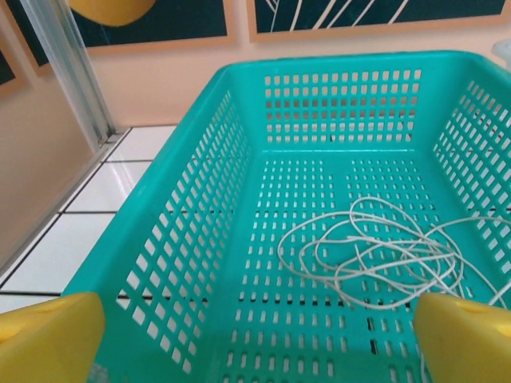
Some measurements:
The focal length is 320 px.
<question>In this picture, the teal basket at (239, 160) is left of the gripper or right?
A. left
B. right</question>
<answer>A</answer>
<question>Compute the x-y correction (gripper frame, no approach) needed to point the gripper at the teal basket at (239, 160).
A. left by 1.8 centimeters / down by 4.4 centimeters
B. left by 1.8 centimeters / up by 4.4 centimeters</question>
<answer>A</answer>
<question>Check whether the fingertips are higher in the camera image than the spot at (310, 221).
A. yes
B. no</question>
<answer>B</answer>
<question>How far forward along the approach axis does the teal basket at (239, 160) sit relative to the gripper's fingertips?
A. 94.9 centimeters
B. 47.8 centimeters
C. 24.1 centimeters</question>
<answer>C</answer>
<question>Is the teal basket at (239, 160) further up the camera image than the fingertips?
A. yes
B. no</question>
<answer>A</answer>
